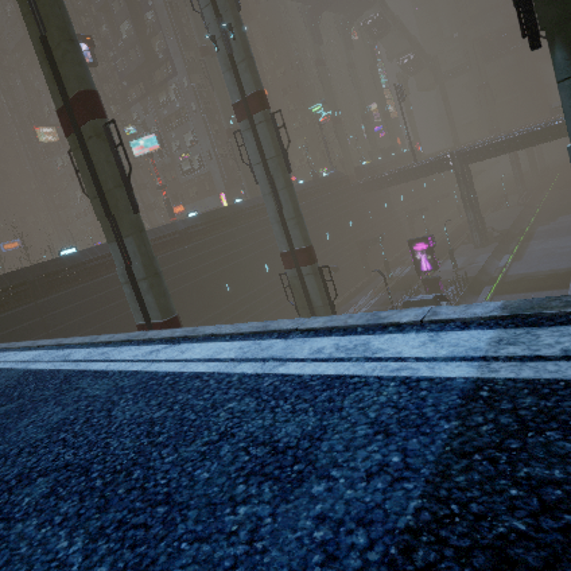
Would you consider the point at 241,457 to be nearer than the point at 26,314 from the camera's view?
Yes

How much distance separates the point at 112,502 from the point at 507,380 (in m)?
2.20

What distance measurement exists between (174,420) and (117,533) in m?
1.03

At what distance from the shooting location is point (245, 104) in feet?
76.6

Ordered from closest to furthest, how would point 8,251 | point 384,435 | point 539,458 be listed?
point 539,458 < point 384,435 < point 8,251

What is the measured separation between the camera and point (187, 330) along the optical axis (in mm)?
5514

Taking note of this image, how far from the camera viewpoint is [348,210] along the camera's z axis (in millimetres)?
55159

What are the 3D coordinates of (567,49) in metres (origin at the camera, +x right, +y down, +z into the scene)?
(4.66, -3.94, 7.08)

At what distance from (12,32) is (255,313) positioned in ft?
208

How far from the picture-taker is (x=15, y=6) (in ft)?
202

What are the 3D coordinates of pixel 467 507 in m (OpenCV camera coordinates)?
(0.66, 0.80, 1.65)

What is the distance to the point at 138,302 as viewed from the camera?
55.8 ft

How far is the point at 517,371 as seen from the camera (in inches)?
94.6

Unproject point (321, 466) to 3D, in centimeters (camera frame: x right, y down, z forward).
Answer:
(16, 86, 213)

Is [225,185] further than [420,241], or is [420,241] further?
[225,185]

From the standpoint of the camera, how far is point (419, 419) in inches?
88.6

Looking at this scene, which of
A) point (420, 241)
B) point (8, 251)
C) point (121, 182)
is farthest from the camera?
point (8, 251)

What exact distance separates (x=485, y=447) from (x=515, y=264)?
166 feet

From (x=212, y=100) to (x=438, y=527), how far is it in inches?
2241

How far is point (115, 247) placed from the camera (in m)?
17.0

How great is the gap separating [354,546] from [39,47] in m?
19.5

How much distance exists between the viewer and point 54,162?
69436 millimetres

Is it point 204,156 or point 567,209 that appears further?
point 567,209
